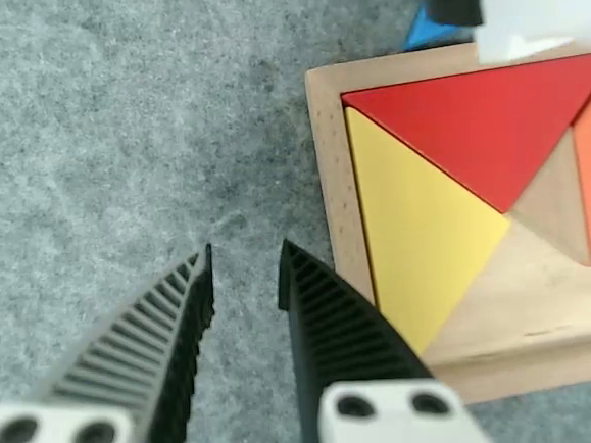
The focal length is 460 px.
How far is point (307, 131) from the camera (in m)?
0.163
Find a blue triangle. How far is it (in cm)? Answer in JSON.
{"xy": [424, 32], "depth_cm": 15.6}
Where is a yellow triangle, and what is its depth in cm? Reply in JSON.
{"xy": [433, 234], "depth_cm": 15.6}
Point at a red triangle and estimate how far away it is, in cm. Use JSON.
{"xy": [487, 126], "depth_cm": 15.7}
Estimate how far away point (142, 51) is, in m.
0.161
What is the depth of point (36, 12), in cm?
16.0
